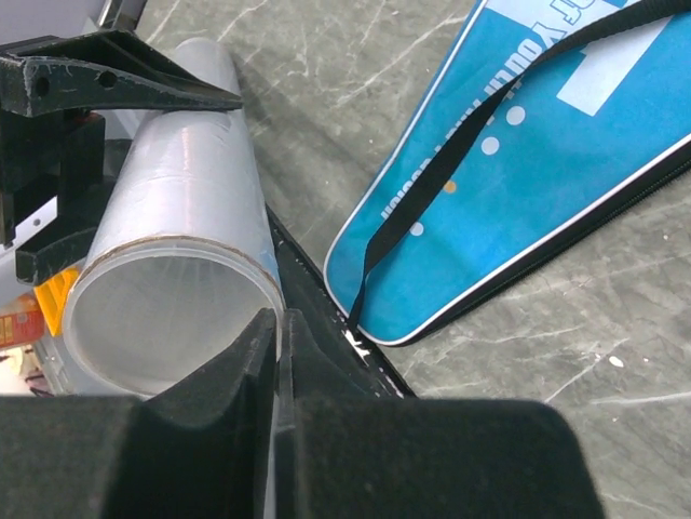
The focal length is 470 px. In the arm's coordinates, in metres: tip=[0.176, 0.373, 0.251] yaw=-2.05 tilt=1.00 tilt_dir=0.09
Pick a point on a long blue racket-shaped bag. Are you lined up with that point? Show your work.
Long blue racket-shaped bag: at (585, 100)
Where the gripper would land if lowered vertically: (498, 264)
Error right in the image ≈ 0.047 m
Error up in the image ≈ 0.103 m
Image right, in the arm's axes = (cos(yaw), sin(yaw)) = (cos(-2.05), sin(-2.05)) = (-0.461, -0.887)
Image up, in the arm's axes = (-sin(yaw), cos(yaw)) = (0.887, -0.461)
Move = error right * image right + error up * image up = 0.047 * (-0.461, -0.887) + 0.103 * (0.887, -0.461) = (0.070, -0.089) m
Goal = tip + move = (0.176, 0.373) + (0.070, -0.089) = (0.246, 0.284) m
Length of the move = sqrt(0.070^2 + (-0.089)^2) = 0.113 m
Lined up (within 0.02 m)? 0.113 >= 0.02, so no
